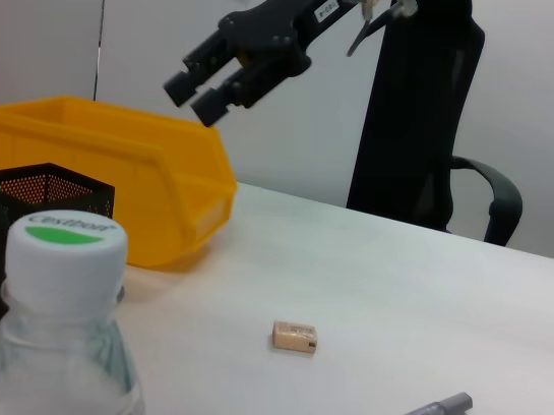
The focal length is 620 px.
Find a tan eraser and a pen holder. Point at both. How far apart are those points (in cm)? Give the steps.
Tan eraser: pixel (288, 336), depth ≈ 46.5 cm
Pen holder: pixel (42, 186), depth ≈ 46.7 cm
Offset across the image ≈ 21.6 cm
Depth offset = 46.7 − 46.5 = 0.2 cm
Straight-line distance = √(offset across the image² + depth offset²) = √(21.6² + 0.2²) = 21.6 cm
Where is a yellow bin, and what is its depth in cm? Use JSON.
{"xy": [166, 166], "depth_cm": 51.5}
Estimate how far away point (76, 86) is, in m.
0.870
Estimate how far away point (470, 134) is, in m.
2.421
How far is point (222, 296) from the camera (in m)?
0.535
